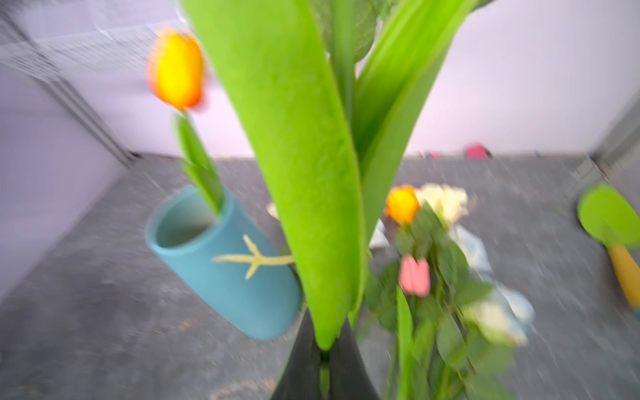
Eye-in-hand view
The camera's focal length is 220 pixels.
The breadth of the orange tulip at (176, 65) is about 1.4 inches.
